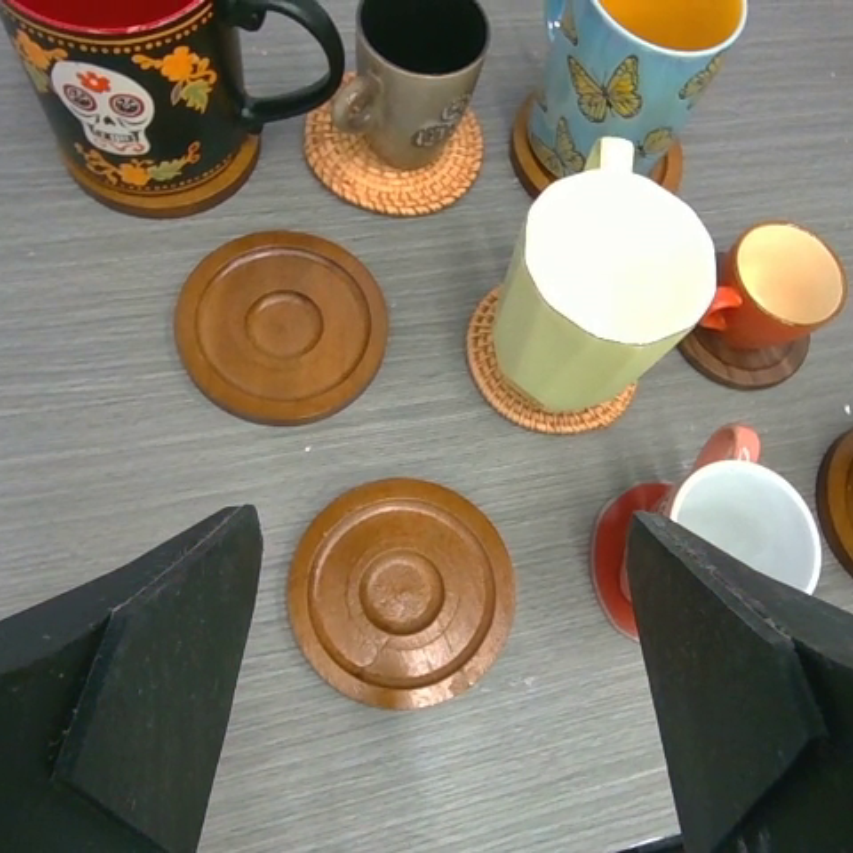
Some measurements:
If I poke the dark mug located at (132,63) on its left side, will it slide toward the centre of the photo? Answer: yes
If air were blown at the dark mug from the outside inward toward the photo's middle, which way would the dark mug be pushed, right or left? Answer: right
